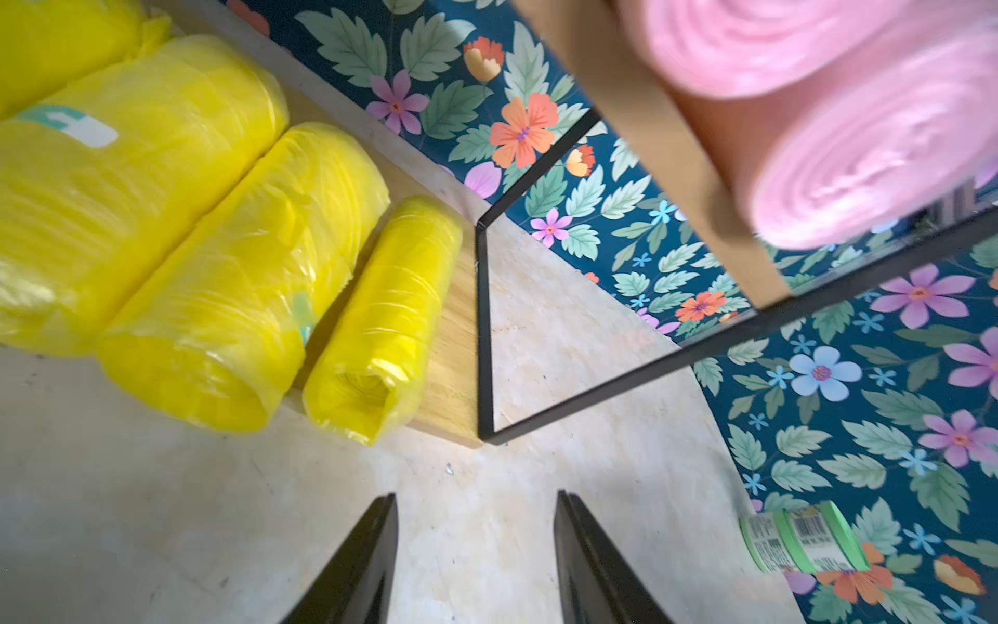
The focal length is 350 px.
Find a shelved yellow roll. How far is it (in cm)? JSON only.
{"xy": [348, 401], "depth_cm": 15.5}
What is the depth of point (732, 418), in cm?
69.4
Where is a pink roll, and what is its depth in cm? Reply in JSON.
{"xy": [729, 48], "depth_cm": 5.7}
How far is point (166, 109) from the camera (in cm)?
12.5
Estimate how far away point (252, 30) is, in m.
0.272
